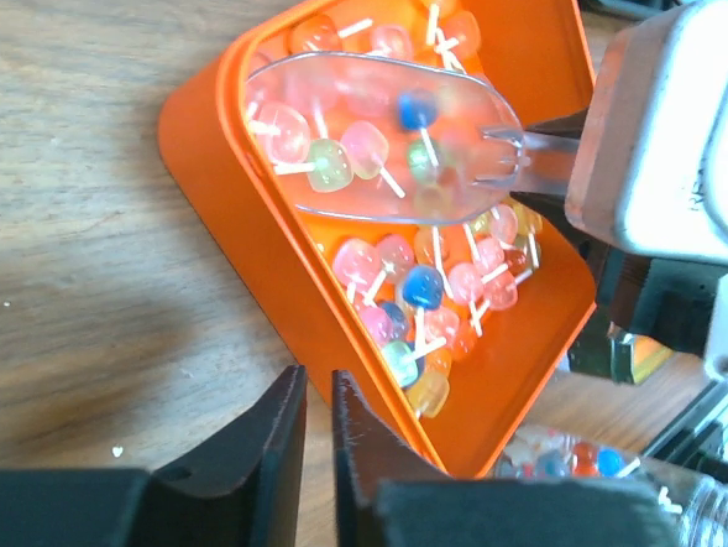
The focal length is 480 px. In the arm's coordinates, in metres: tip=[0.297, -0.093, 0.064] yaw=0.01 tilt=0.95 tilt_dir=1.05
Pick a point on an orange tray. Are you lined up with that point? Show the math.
Orange tray: at (533, 57)
Going straight down, the gripper lands at: (242, 350)
Error right in the picture ~ 0.146 m
Error up in the picture ~ 0.142 m
Picture right, in the arm's axes = (cos(yaw), sin(yaw)) = (cos(0.01), sin(0.01)) = (1.000, 0.010)
Picture up, in the arm's axes = (-sin(yaw), cos(yaw)) = (-0.010, 1.000)
Move = error right * picture right + error up * picture up = 0.146 * (1.000, 0.010) + 0.142 * (-0.010, 1.000) = (0.145, 0.143) m
New position = tip + move = (0.297, -0.093) + (0.145, 0.143) = (0.442, 0.050) m
Distance to move = sqrt(0.145**2 + 0.143**2) = 0.204 m
Lined up (within 0.02 m)? 0.204 >= 0.02, so no
